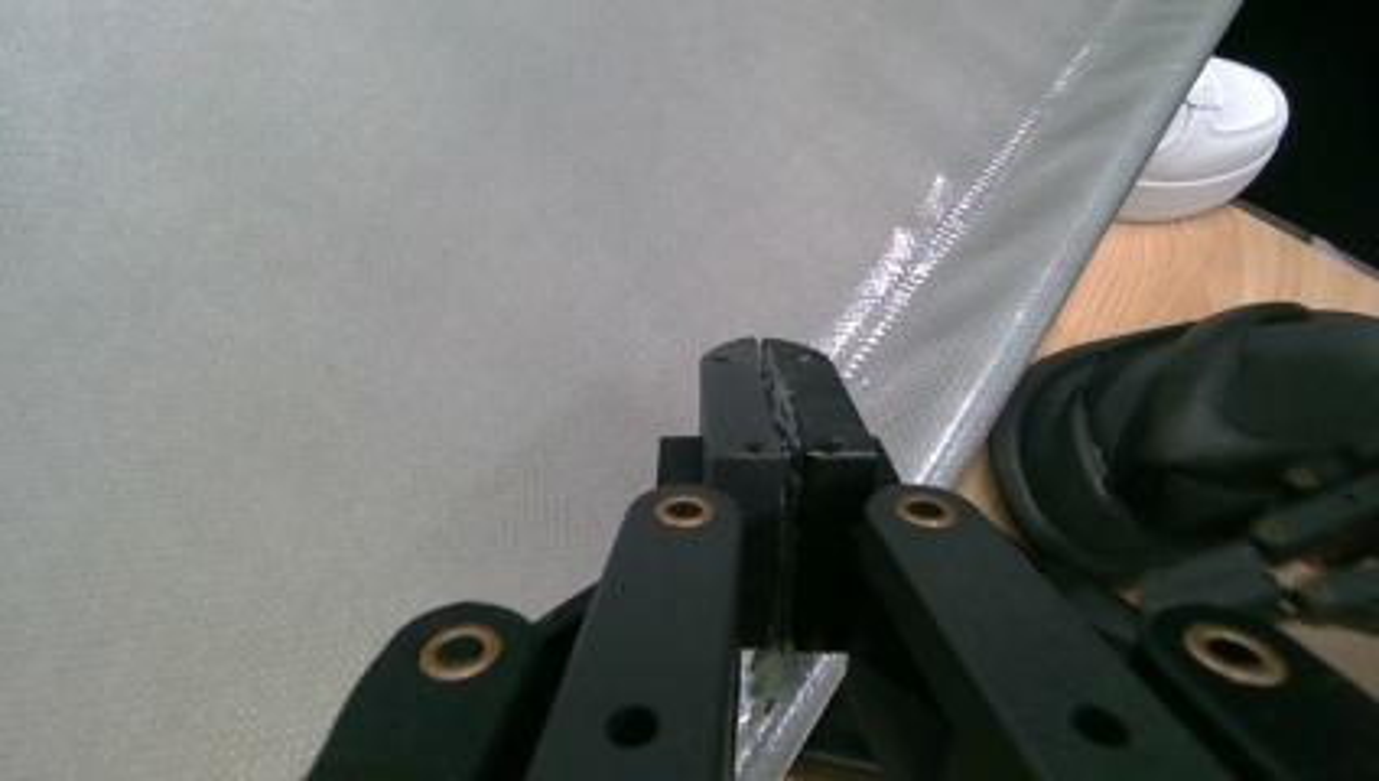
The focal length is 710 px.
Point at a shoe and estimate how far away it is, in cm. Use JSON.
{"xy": [1224, 135], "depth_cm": 40.7}
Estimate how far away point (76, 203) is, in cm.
12.1
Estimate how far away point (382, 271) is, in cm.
12.3
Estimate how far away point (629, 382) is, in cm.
11.8
